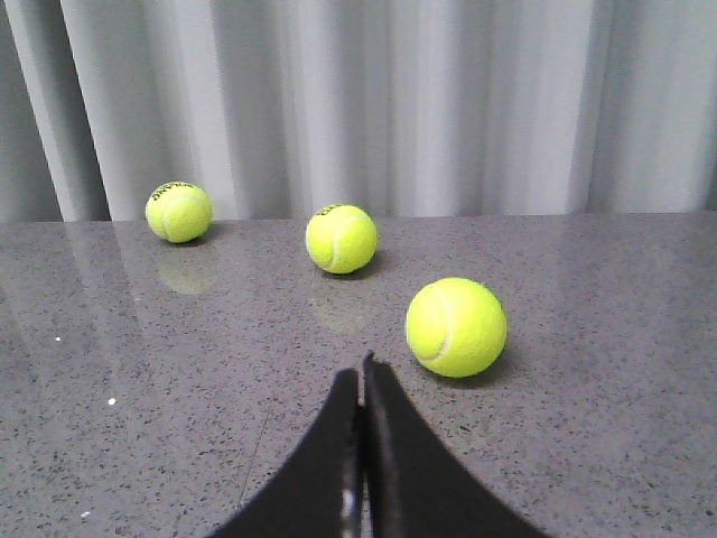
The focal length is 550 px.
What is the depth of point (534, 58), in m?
0.611
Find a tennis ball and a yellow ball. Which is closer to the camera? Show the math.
Tennis ball: pixel (456, 324), depth ≈ 35.1 cm
Yellow ball: pixel (342, 235), depth ≈ 50.2 cm
Compare the depths: 35.1 < 50.2
Answer: tennis ball
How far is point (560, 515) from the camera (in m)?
0.276
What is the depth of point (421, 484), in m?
0.072
